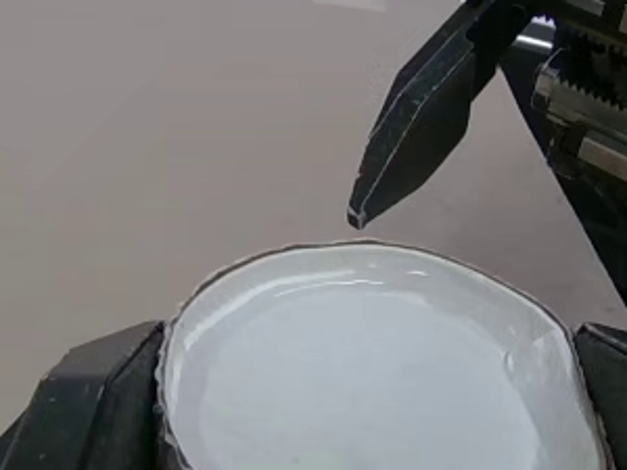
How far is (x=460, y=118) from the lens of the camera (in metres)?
0.20

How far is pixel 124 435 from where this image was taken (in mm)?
78

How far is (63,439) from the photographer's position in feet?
0.23

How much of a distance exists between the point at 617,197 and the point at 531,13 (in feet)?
0.18

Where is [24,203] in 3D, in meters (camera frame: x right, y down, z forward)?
(-0.134, -0.014, 0.385)

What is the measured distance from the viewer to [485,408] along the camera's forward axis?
0.10 meters

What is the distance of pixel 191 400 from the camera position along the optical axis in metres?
0.09

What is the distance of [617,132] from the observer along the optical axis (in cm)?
21.7

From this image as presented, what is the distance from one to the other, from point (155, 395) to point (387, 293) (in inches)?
1.39

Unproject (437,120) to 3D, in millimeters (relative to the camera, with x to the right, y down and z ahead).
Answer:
(29, -27, 198)

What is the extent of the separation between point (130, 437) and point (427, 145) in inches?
5.16

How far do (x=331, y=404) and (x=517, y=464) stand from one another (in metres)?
0.02

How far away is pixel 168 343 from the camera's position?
0.10m

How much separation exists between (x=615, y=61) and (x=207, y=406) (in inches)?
6.25

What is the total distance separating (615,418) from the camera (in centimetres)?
9.1

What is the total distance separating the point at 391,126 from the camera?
0.628ft

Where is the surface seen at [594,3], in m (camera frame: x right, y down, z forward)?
(0.066, -0.054, 0.198)
